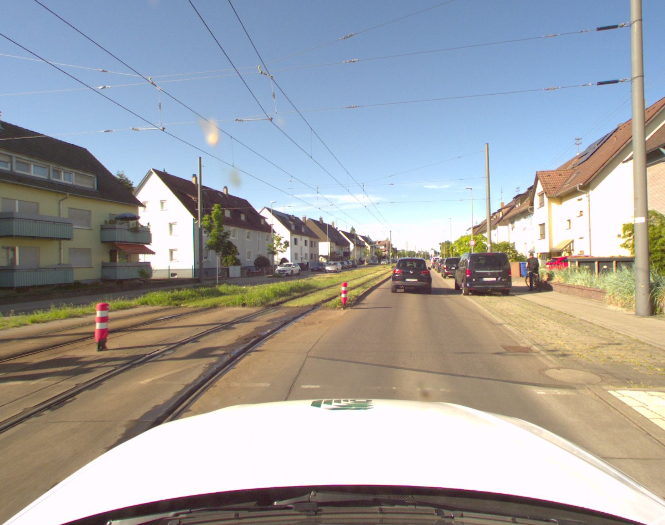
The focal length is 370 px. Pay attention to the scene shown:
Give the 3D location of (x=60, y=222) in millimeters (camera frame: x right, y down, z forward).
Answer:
(-17056, -2476, 23636)

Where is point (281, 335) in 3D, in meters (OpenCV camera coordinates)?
(-1.03, 1.47, 7.61)

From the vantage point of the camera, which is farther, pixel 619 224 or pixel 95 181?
pixel 95 181

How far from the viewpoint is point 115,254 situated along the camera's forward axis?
29.8 m

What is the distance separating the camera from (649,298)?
893 cm

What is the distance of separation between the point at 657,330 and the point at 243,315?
939 centimetres

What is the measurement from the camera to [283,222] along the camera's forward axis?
7148 cm

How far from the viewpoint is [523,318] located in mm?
9790

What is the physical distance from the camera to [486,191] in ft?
91.0

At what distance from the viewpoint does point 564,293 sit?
14.9m

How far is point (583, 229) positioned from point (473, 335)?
24.0 meters

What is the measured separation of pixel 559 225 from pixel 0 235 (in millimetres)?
37989

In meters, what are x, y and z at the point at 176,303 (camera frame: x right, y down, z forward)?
(-5.47, 1.44, 13.24)

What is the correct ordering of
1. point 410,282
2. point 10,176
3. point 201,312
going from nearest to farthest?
point 201,312 → point 410,282 → point 10,176

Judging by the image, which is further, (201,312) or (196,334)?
(201,312)

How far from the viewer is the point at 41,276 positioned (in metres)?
22.3

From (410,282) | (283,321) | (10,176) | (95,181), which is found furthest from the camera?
(95,181)

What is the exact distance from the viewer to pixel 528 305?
1242cm

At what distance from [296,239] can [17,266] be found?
53035mm

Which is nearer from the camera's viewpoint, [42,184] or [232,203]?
[42,184]

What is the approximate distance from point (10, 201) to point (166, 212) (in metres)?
18.4

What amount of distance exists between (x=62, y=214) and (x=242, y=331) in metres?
24.1

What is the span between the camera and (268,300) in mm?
13189
